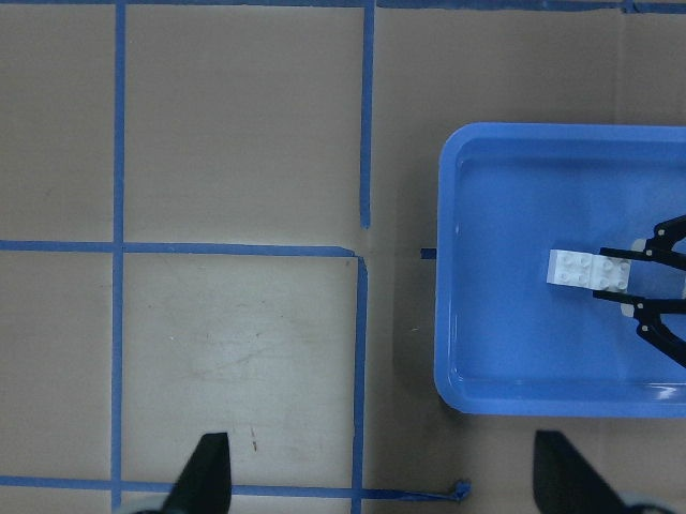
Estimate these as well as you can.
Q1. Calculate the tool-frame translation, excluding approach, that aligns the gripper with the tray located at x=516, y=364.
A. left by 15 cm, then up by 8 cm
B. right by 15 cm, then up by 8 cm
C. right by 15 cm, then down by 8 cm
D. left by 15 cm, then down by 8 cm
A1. C

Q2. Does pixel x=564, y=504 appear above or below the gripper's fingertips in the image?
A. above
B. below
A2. B

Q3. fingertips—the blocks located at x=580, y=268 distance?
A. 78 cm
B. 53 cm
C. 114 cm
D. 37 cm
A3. D

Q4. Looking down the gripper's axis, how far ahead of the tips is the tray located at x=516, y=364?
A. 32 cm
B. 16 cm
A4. A

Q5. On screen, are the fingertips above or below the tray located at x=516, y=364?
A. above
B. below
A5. B

